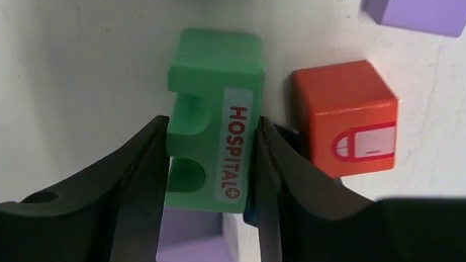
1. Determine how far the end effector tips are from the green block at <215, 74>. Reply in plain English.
Around 3.7 cm, I'd say.
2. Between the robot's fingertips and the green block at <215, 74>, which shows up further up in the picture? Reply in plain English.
In the picture, the green block at <215, 74> appears further up.
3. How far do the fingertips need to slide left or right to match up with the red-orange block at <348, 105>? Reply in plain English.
Just about 4.5 cm right.
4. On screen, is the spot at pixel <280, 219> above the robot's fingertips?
No.
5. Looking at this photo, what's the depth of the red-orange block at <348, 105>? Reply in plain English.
I'd estimate 12.8 cm.
